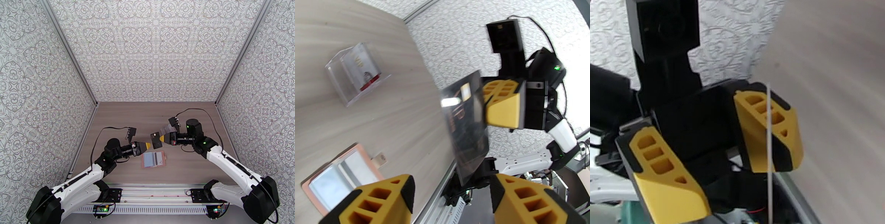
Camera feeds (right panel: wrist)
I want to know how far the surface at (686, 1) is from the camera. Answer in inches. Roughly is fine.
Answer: Roughly 7 in from the viewpoint.
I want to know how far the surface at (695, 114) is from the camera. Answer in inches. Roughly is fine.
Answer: Roughly 9 in from the viewpoint.
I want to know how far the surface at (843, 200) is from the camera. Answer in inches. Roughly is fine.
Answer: Roughly 15 in from the viewpoint.
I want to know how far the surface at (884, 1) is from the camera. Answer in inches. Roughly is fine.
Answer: Roughly 15 in from the viewpoint.
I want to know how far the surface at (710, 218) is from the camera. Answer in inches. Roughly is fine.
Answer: Roughly 29 in from the viewpoint.
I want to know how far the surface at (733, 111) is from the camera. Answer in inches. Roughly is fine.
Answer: Roughly 9 in from the viewpoint.
